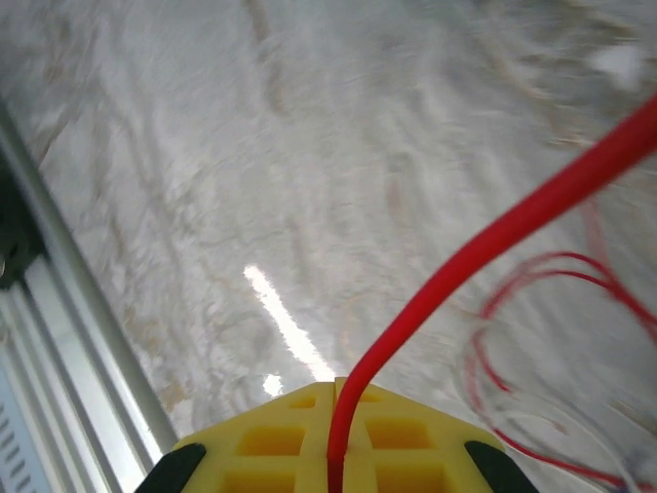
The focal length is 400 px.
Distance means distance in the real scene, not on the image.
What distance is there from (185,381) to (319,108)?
17.3 cm

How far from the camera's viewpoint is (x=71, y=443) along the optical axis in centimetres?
25.5

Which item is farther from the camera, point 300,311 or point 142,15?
point 142,15

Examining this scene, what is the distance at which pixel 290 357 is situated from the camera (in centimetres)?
20.9

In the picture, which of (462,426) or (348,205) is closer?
(462,426)

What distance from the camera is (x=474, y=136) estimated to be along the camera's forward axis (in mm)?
189

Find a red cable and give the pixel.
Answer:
[493,241]

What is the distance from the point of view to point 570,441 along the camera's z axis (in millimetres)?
161

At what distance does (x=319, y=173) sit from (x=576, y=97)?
0.124 m

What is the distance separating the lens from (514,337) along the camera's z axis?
17.3 centimetres

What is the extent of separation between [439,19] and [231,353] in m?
0.208

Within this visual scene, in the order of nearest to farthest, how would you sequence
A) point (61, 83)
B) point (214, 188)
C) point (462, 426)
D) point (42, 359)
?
point (462, 426), point (214, 188), point (42, 359), point (61, 83)

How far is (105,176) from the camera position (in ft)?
0.903

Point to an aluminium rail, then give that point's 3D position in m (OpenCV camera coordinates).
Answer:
(71, 339), at (-0.173, 0.062, 0.266)

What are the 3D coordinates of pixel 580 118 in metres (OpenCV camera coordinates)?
(0.110, -0.056, 0.174)

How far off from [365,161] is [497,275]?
0.279ft

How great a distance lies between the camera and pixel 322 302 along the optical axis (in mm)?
207

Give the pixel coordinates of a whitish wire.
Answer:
(577, 422)

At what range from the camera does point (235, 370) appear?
0.722ft

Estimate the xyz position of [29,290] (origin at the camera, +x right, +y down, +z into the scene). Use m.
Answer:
(-0.219, 0.031, 0.289)
